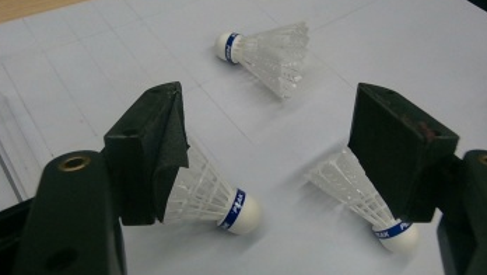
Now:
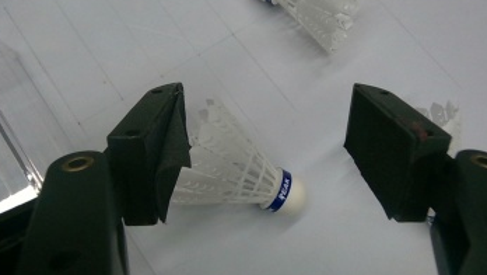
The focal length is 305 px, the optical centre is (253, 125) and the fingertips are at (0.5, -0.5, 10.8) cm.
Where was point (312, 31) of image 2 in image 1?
[267, 82]
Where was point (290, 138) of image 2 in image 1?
[247, 167]
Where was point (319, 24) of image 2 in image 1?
[271, 72]
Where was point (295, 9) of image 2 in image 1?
[252, 65]
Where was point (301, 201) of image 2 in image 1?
[256, 218]
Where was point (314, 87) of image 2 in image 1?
[269, 126]
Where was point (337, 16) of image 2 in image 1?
[288, 70]
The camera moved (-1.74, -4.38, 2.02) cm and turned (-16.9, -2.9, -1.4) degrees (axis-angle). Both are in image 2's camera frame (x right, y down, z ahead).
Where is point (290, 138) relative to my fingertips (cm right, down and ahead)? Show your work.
Match in image 1: (247, 167)
Lens distortion: small
With the camera's turn undone = (247, 167) rotated by (16.9, 2.9, 1.4) degrees = (263, 76)
Disparity in y = 76 − 138 = -62 px
Pixels from centre = 76 − 125 = -49 px
Depth = (focal length × move down − pixels from centre × move ahead) / disparity = (305 × (-4.38) − (-49) × 2.02) / (-62) = (-1335.9 − (-98.98)) / (-62) = -1236.92 / (-62) = 20.0 cm
Right of the camera = (x − centre x) × depth / focal length = (290 − 253) × 20.0 / 305 = 2.4 cm
Down from the camera = (y − centre y) × depth / focal length = (138 − 125) × 20.0 / 305 = 0.9 cm
From the fingertips = (right, down, depth) − fingertips = (2.4, 0.9, 20.0) − (0.5, -0.5, 10.8) = (1.9, 1.4, 9.2) cm
Is that point where the fingertips would close? no
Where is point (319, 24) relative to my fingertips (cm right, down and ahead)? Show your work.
Match in image 1: (271, 72)
Lens distortion: small
With the camera's turn undone = (271, 72) rotated by (16.9, 2.9, 1.4) degrees = (292, -29)
Disparity in y = -29 − 24 = -53 px
Pixels from centre = -29 − 125 = -154 px
Depth = (focal length × move down − pixels from centre × move ahead) / disparity = (305 × (-4.38) − (-154) × 2.02) / (-53) = (-1335.9 − (-311.08)) / (-53) = -1024.82 / (-53) = 19.3 cm
Right of the camera = (x − centre x) × depth / focal length = (319 − 253) × 19.3 / 305 = 4.2 cm
Down from the camera = (y − centre y) × depth / focal length = (24 − 125) × 19.3 / 305 = -6.4 cm
From the fingertips = (right, down, depth) − fingertips = (4.2, -6.4, 19.3) − (0.5, -0.5, 10.8) = (3.7, -5.9, 8.5) cm
Is that point where the fingertips would close? no
